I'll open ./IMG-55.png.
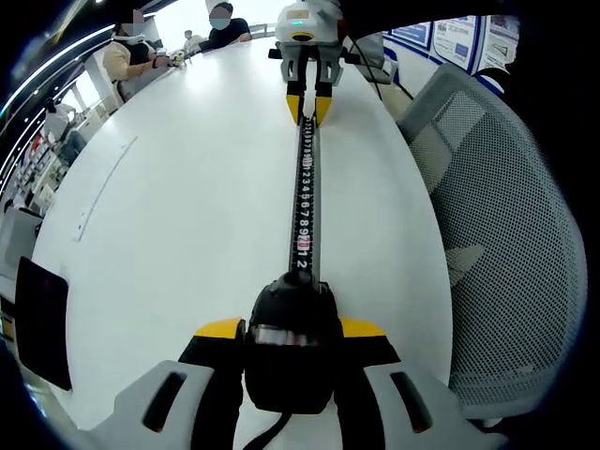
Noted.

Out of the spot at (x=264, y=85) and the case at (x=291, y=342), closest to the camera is the case at (x=291, y=342).
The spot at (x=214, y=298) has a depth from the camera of 16.7 centimeters.
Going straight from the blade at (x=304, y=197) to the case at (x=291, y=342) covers 16.2 centimeters.
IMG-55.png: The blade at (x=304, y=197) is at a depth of 21.1 centimeters.
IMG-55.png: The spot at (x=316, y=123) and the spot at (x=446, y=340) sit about 32.9 centimeters from each other.
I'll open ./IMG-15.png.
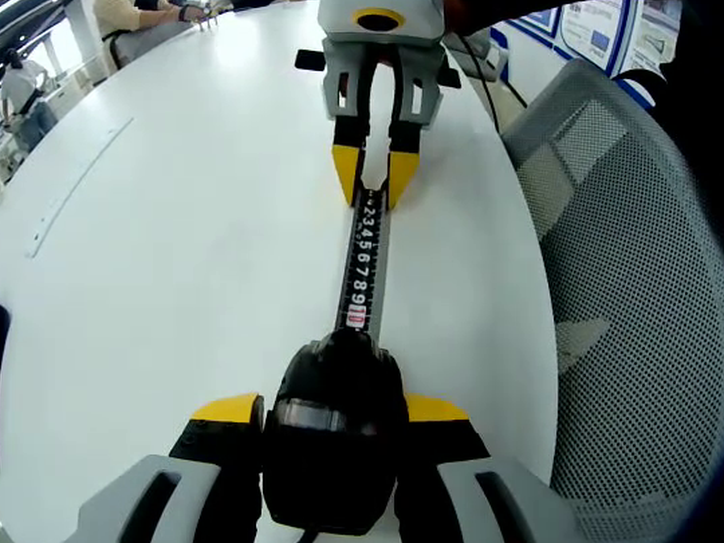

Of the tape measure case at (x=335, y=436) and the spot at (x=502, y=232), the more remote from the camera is the spot at (x=502, y=232).
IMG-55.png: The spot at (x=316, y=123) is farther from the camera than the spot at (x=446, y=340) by 13.6 centimeters.
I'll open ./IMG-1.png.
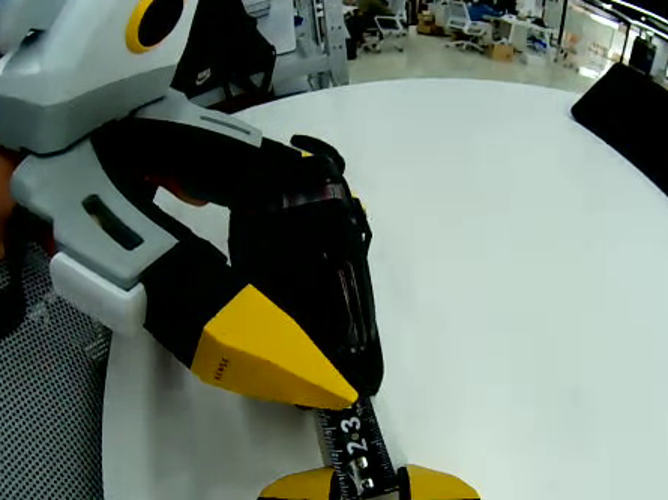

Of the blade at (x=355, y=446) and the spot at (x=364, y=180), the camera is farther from the spot at (x=364, y=180).
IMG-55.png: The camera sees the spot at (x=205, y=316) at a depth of 15.8 centimeters.
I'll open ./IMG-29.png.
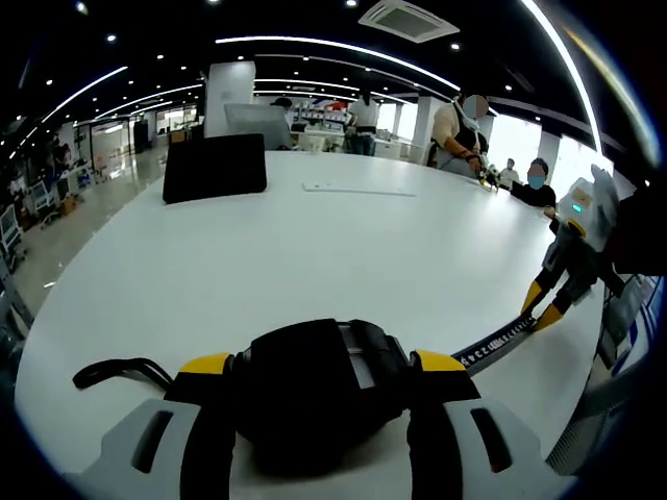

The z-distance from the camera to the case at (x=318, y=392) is 6.1 centimeters.
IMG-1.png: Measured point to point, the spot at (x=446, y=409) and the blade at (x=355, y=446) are 5.1 centimeters apart.
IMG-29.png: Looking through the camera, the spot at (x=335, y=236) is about 31.7 centimeters away.
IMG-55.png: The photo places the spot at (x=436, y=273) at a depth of 16.8 centimeters.
